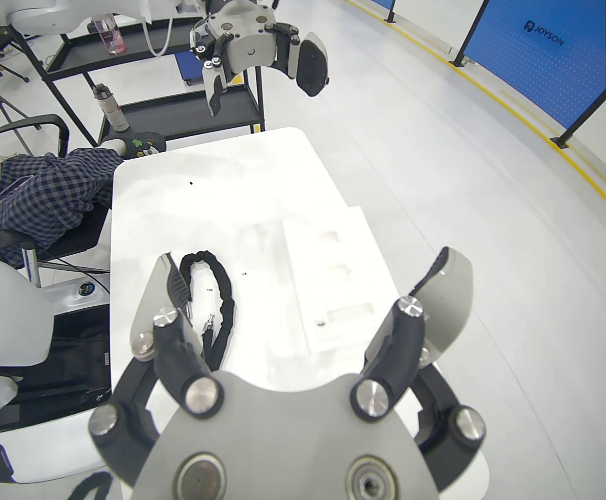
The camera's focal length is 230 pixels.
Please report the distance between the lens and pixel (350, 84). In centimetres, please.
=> Somewhere near 202.7 cm.
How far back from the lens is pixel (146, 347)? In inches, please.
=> That's 3.1 in.
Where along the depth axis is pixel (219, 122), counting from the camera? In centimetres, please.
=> Roughly 109.6 cm from the viewpoint.
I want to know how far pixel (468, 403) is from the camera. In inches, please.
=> I'd say 34.4 in.
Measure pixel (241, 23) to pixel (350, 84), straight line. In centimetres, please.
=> It's about 225.4 cm.
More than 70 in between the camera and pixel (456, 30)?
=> yes
